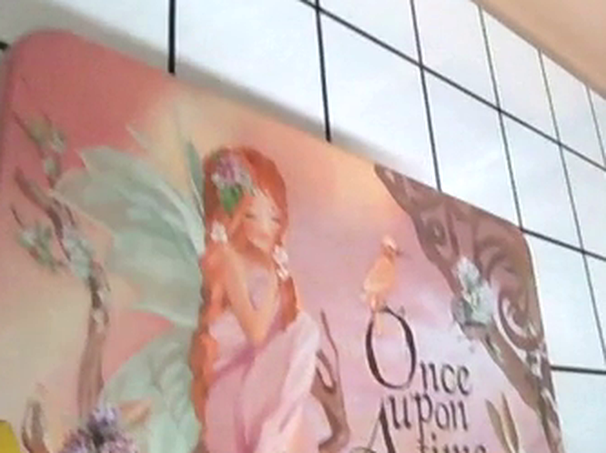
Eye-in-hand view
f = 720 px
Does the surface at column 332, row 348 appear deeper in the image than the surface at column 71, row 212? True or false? True
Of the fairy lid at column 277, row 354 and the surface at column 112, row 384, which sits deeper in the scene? Of the fairy lid at column 277, row 354 and the surface at column 112, row 384, the one farther from the camera is the fairy lid at column 277, row 354.
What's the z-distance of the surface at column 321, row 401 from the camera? The depth of the surface at column 321, row 401 is 21.3 centimetres.
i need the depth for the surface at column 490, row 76 The distance from the camera to the surface at column 490, row 76 is 55.7 centimetres.
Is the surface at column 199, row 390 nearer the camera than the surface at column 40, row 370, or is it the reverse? Of the surface at column 199, row 390 and the surface at column 40, row 370, the camera is closer to the surface at column 40, row 370.
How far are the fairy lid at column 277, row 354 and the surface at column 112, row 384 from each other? Taking depth into account, the fairy lid at column 277, row 354 and the surface at column 112, row 384 are 5.3 centimetres apart.
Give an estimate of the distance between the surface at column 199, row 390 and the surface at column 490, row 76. Taking depth into account, the surface at column 199, row 390 and the surface at column 490, row 76 are 44.1 centimetres apart.
